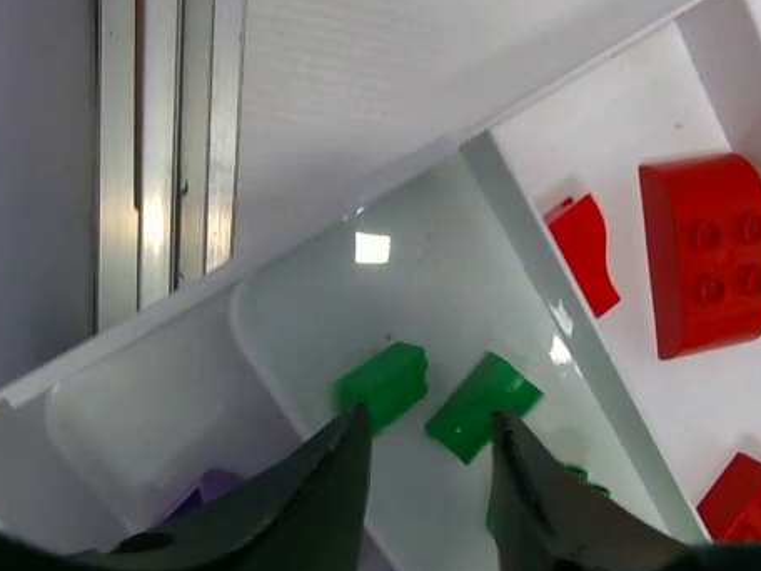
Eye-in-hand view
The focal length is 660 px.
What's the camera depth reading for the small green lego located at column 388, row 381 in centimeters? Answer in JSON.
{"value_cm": 18}
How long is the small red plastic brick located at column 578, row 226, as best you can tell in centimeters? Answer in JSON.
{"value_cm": 3}
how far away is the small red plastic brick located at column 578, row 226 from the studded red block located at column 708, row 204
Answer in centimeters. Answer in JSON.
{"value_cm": 4}
